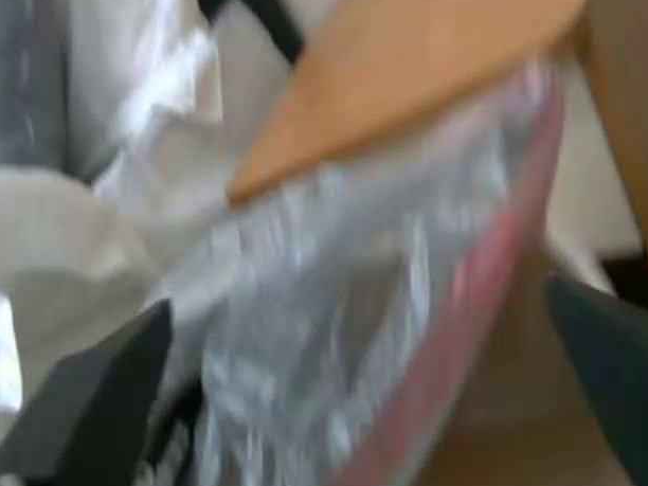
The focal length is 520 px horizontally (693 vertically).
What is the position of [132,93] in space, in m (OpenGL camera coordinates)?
(-0.251, 0.147, -0.675)

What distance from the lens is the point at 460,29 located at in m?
0.431

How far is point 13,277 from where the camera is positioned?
39.0 cm

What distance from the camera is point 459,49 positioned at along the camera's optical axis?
1.348 feet

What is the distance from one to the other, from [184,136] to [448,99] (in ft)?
1.244

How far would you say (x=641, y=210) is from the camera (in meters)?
0.402

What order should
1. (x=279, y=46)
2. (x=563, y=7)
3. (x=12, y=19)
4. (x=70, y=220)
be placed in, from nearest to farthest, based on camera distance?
(x=563, y=7)
(x=70, y=220)
(x=12, y=19)
(x=279, y=46)

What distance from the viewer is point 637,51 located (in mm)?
420

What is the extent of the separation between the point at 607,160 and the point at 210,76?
1.541 feet

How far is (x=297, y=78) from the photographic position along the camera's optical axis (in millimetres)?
665

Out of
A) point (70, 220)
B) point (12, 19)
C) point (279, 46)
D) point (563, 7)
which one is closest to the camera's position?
point (563, 7)

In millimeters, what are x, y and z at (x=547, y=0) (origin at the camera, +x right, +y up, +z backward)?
(158, 129, -365)

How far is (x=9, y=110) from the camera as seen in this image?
0.598 meters

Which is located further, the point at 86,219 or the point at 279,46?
the point at 279,46

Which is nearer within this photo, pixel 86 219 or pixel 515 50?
pixel 515 50

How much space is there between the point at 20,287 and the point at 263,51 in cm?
46.0

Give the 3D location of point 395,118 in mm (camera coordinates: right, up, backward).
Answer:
(57, 75, -414)

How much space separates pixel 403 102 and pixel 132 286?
285 millimetres

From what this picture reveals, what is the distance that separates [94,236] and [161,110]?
0.206 metres

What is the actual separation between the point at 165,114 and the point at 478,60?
1.328 ft

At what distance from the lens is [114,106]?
0.682 metres

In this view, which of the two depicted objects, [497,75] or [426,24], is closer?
[497,75]

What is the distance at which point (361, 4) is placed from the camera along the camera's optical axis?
0.663 m
